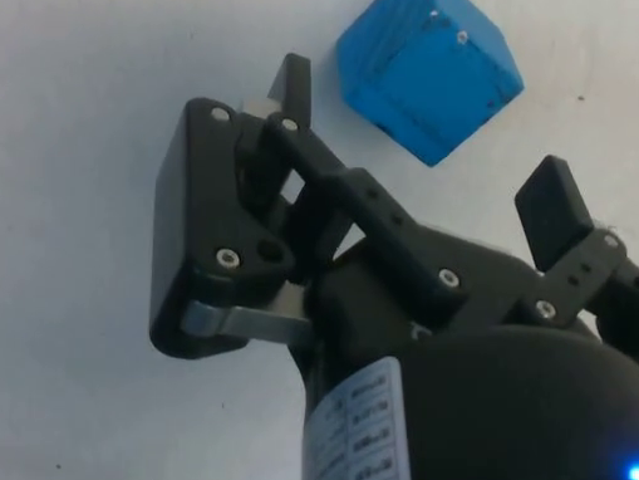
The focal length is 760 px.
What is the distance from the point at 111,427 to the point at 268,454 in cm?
10.5

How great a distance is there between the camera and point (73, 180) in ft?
1.203

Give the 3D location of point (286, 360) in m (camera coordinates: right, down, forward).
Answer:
(-0.019, 0.072, 0.457)

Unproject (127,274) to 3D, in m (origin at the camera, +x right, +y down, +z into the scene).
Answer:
(-0.102, 0.018, 0.408)

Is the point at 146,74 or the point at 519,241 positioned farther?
the point at 519,241

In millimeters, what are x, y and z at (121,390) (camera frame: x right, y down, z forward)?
(-121, 92, 472)

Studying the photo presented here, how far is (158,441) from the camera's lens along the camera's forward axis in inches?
20.00

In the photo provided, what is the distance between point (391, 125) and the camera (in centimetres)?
29.0

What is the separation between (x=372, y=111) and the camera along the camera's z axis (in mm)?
286

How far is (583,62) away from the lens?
33.0 cm

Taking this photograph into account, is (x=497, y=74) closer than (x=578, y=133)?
Yes

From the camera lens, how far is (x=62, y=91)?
1.099 ft

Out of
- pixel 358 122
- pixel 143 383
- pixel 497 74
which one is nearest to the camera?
pixel 497 74

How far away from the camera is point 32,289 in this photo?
0.414 metres

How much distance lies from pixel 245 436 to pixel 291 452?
0.036 m

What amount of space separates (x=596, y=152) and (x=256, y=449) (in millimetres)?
295

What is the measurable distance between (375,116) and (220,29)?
0.080 meters

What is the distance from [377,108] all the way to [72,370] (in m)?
0.273

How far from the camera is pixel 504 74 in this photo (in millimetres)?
276

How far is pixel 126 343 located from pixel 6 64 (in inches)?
7.06

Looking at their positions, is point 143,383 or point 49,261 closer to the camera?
point 49,261

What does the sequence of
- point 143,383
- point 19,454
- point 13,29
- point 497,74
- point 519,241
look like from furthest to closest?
point 19,454
point 143,383
point 519,241
point 13,29
point 497,74

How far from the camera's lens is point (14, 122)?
345 millimetres
